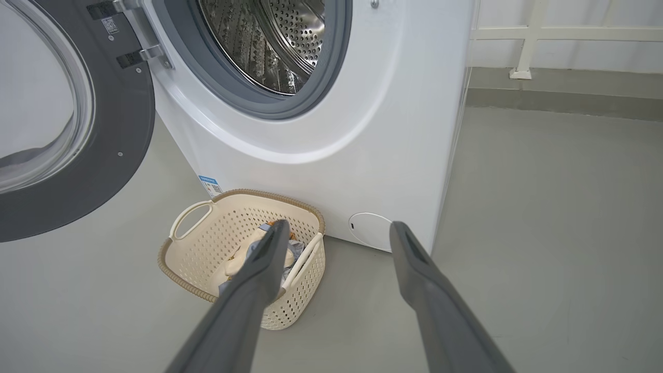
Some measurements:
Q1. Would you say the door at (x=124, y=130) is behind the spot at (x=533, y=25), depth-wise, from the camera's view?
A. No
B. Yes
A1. A.

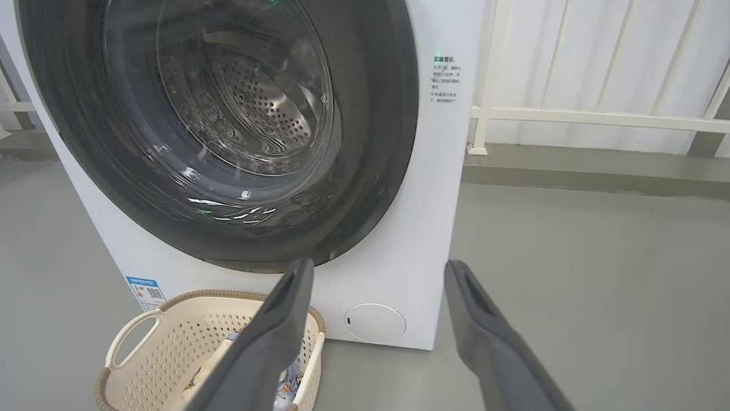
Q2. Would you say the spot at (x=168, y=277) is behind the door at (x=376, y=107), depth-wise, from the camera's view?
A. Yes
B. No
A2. A.

